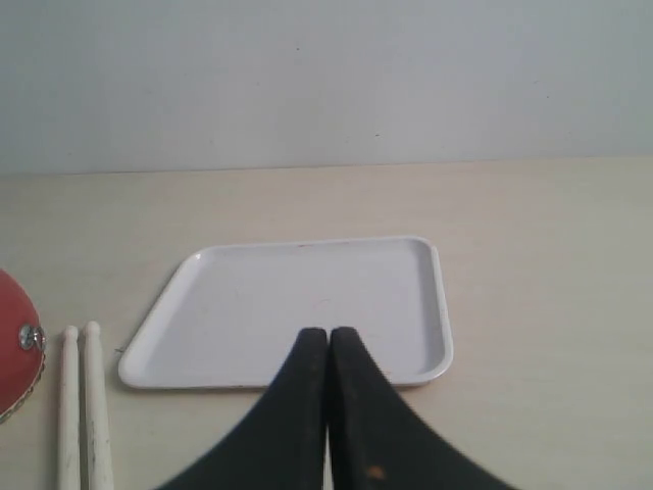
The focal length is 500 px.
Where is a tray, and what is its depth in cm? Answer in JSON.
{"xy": [225, 321], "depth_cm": 44.6}
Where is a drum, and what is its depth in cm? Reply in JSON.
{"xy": [21, 332], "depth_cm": 39.2}
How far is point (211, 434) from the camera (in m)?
0.35
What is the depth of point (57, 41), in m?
0.71
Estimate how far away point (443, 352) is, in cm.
37.1
